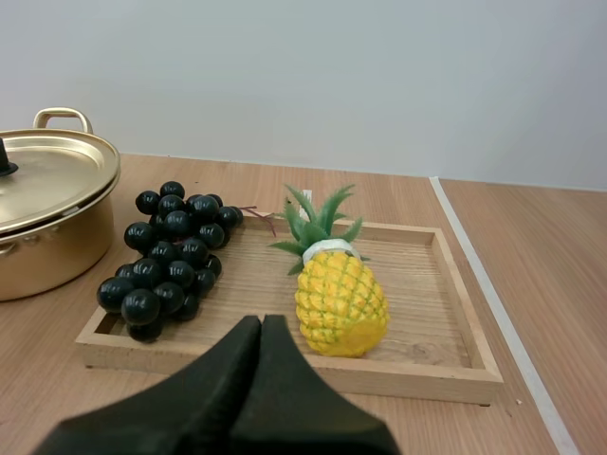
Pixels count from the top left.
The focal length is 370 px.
**How far does the point at [452, 189] lie from the point of view of this shot in cm? A rough figure will do. Tell me briefly.**
47 cm.

**Which one is closer to the lens, the point at [573, 261] or the point at [98, 316], in this image? Answer in a sentence.**
Pretty sure it's the point at [98, 316].

**What's the range from the camera to the point at [456, 370] in cm? A rough figure will do. Answer in a sentence.**
That's 22 cm.

